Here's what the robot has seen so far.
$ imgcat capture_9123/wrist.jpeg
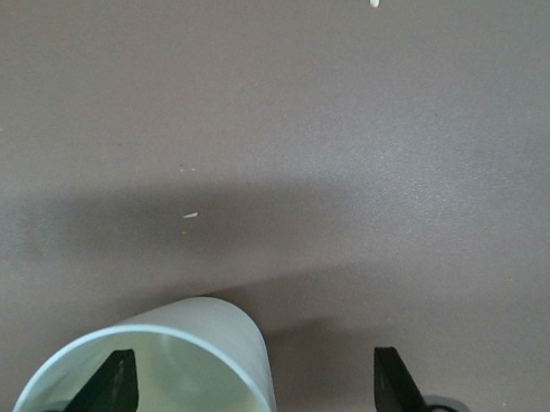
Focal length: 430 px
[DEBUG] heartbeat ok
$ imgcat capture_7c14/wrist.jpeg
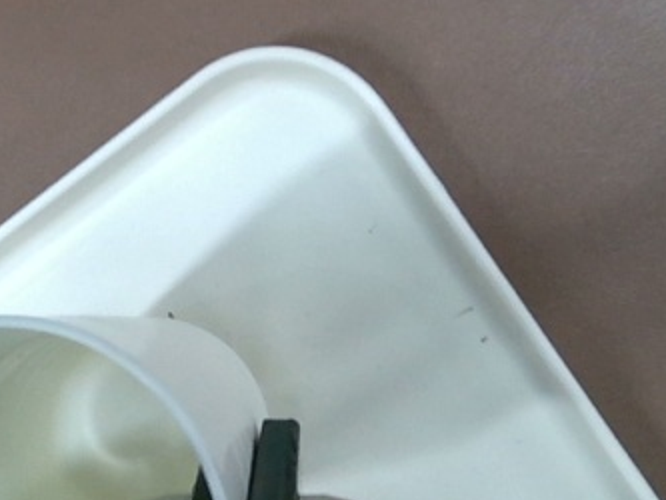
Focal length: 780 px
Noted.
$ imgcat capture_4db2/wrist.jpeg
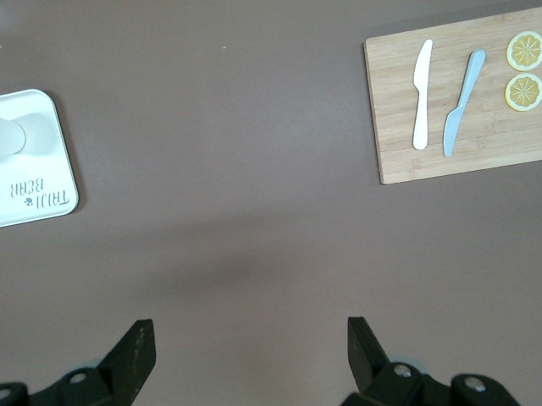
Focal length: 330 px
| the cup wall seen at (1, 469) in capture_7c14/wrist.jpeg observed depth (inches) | 6.9 |
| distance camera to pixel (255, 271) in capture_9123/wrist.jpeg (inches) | 7.8 |
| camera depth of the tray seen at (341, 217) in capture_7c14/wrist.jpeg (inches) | 7.8 |
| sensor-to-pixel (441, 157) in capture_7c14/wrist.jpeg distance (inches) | 7.6 |
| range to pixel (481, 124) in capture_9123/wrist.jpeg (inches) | 7.5 |
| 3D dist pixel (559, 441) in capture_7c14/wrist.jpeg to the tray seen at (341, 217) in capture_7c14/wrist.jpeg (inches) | 3.0 |
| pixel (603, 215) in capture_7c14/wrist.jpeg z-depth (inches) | 7.4 |
